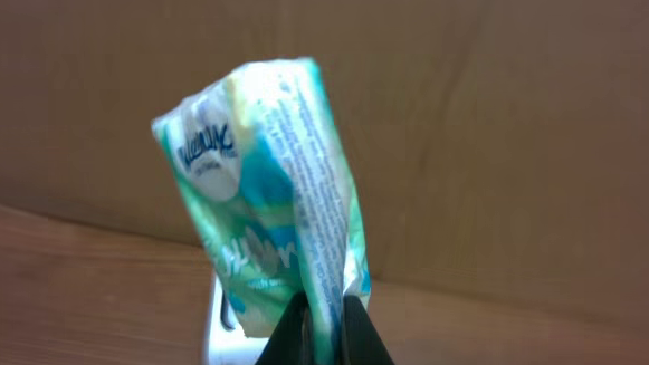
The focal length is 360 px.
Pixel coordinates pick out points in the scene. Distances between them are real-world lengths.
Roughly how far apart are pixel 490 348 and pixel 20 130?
56.4cm

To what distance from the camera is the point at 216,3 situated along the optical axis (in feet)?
0.922

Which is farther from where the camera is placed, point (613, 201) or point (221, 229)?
point (613, 201)

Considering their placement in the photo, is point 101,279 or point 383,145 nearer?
point 383,145

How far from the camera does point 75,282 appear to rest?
400 millimetres

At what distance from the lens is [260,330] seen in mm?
102

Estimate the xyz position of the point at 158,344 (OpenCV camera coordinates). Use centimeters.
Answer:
(-16.5, 16.1, 36.1)

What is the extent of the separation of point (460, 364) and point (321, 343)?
0.352 metres

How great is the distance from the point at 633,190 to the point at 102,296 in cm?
55.8

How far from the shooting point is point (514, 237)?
0.413 metres

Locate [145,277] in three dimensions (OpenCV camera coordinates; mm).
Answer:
(-202, 107, 412)

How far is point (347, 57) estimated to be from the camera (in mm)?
297

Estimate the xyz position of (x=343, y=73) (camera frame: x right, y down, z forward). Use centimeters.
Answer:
(1.6, -9.3, 30.6)

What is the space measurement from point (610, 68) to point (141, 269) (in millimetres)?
493

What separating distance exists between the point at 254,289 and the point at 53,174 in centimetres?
47.0

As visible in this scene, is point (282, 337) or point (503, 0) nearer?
point (282, 337)

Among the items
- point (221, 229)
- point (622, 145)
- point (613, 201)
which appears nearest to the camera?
point (221, 229)

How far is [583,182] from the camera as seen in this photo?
34.9 cm

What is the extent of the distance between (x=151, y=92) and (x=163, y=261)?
0.199 meters

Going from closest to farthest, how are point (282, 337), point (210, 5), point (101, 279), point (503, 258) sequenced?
point (282, 337), point (210, 5), point (101, 279), point (503, 258)

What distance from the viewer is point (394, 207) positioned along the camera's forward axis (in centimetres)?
40.3

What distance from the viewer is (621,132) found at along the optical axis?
1.013 ft

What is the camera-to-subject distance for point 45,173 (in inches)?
17.53
